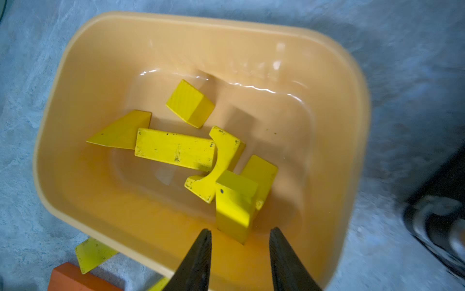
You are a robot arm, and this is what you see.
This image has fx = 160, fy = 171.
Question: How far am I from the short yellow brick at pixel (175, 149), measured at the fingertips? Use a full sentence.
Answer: From the fingertips, the distance to the short yellow brick at pixel (175, 149) comes to 9.7 cm.

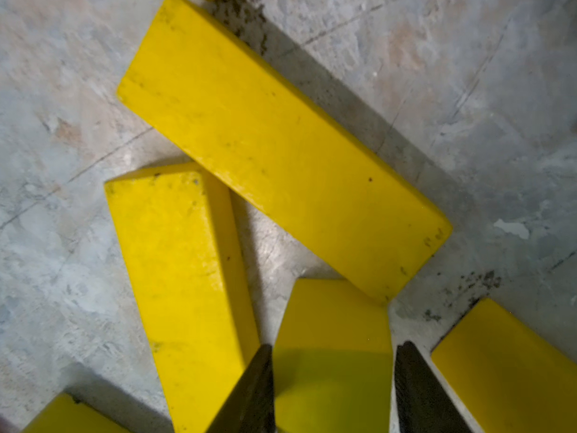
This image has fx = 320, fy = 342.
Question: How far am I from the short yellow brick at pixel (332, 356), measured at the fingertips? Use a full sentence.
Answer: From the fingertips, the distance to the short yellow brick at pixel (332, 356) comes to 2.0 cm.

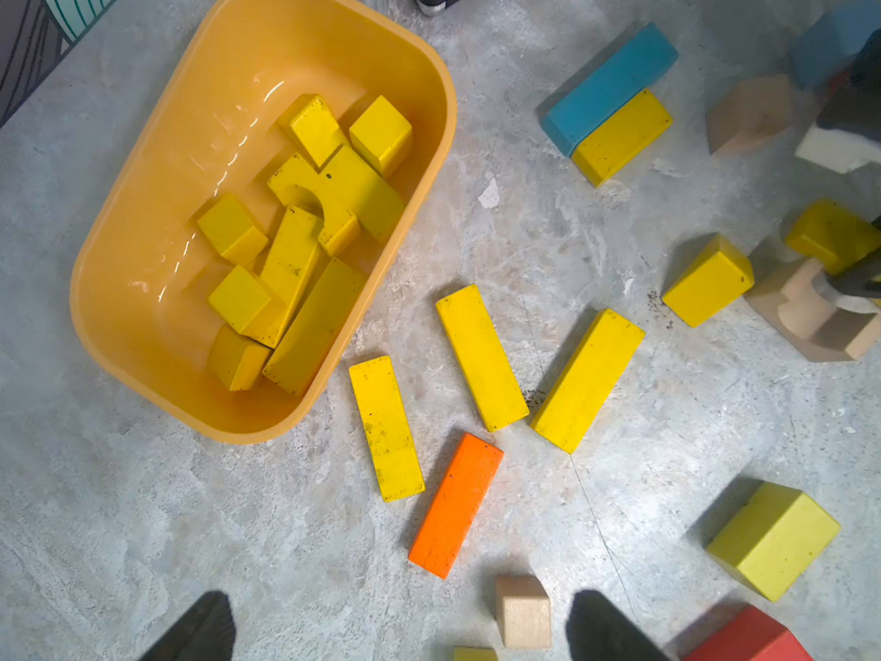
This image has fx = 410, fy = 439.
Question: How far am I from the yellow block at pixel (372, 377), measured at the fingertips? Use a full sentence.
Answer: From the fingertips, the distance to the yellow block at pixel (372, 377) comes to 19.1 cm.

